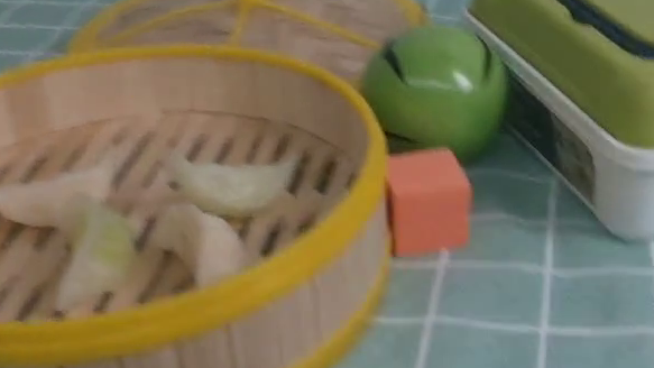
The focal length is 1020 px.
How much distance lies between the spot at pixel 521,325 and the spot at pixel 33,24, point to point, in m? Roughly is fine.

Just about 0.45 m.

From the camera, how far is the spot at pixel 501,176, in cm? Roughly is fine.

51 cm from the camera.

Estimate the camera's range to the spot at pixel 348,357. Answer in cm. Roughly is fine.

That's 41 cm.

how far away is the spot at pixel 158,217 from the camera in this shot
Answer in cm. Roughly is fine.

Roughly 46 cm from the viewpoint.

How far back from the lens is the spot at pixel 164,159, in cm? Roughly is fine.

Close to 51 cm.

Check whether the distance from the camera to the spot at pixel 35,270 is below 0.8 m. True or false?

true

